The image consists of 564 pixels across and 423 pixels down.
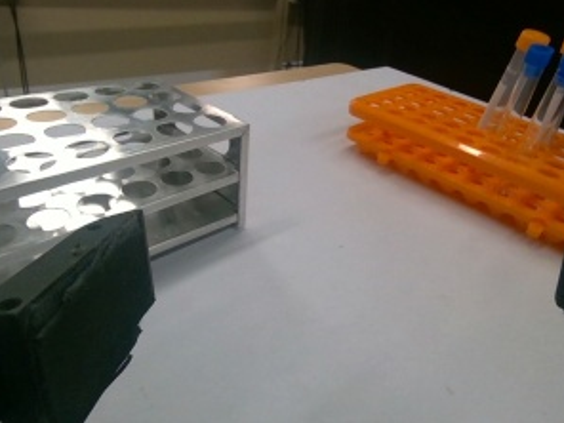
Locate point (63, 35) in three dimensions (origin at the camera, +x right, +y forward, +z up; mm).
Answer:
(-714, 1411, 580)

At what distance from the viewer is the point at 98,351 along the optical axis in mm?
72

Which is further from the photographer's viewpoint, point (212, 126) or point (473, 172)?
point (473, 172)

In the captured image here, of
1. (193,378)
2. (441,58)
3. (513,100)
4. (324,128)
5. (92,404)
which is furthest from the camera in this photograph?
(441,58)

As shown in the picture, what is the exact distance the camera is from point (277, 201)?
317 millimetres

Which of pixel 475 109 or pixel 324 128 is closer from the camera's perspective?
pixel 475 109

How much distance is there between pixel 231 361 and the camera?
0.642ft

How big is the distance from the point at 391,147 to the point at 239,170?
0.17 m

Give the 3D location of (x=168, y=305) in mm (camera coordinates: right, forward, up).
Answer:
(-59, 221, -50)

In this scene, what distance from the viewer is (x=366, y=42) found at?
1501 mm

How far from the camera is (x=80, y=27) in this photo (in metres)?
1.43

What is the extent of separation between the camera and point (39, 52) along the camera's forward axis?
1393 millimetres

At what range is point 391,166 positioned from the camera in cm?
38.1

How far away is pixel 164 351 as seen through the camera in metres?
0.20

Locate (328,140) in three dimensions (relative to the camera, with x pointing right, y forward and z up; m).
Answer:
(0.048, 0.421, 0.073)

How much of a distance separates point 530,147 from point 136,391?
0.962 feet

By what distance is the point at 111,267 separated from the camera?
0.249 feet

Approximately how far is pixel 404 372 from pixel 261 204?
0.522 feet

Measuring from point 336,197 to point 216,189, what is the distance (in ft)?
0.38

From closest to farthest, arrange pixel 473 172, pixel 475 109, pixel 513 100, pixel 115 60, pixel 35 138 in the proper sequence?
pixel 35 138 → pixel 513 100 → pixel 473 172 → pixel 475 109 → pixel 115 60

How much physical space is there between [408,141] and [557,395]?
23.5 cm

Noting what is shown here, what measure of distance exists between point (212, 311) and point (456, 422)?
0.422ft

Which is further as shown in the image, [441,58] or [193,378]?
[441,58]
